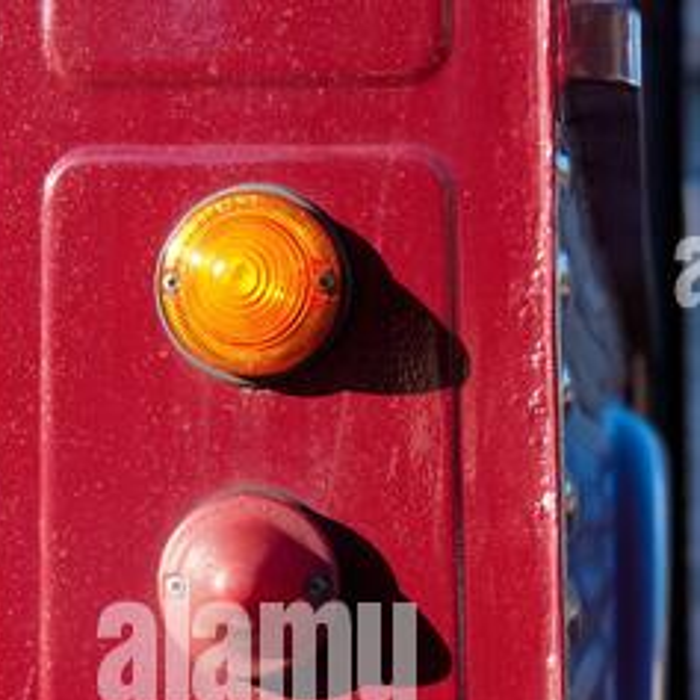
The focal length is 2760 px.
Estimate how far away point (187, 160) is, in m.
1.173
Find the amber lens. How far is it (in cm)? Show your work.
Pixel: (252, 285)
Edge pixels: (237, 376), (267, 190)
Size in the image = sqrt((267 - 237)**2 + (376 - 190)**2) = 188 px
Actual size ~ 7.8 cm
Distance = focal length * actual size / size in the image = 2760 * 7.8 / 188 = 114.5 cm
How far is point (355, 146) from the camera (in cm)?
116.4
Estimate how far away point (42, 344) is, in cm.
119.0
